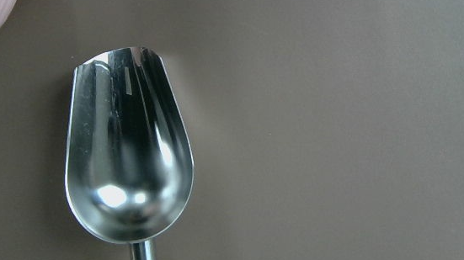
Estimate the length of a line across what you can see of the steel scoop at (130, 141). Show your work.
Actual span ≈ 15.0 cm
Opposite edges: (125, 242), (136, 47)
Span in pixels = √((136 - 125)² + (242 - 47)²) = 195 px
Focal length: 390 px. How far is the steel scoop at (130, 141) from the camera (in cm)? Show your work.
Distance from the camera = focal length × actual span / span in pixels = 390 × 15.0 / 195 = 30.0 cm
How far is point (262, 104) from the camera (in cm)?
32.7
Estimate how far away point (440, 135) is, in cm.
32.5
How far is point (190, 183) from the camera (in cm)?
29.4
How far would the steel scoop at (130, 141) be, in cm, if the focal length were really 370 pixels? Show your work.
Distance from the camera = focal length × actual span / span in pixels = 370 × 15.0 / 195 = 28.5 cm
